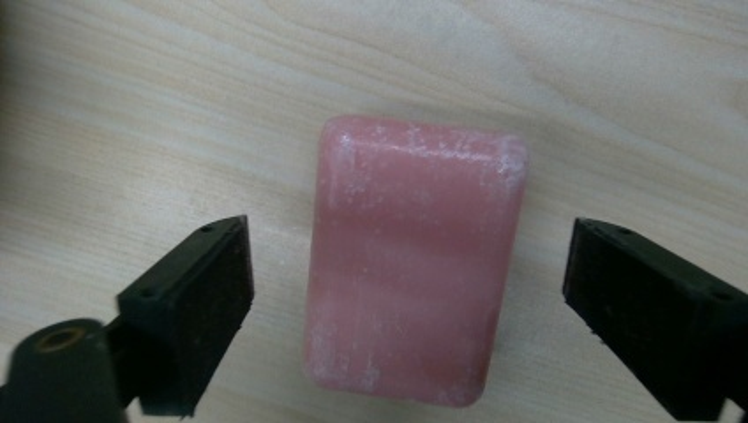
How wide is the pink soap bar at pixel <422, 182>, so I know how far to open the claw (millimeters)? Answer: 50
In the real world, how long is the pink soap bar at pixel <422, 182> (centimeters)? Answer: 7.3
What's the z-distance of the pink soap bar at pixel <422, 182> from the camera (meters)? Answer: 0.093
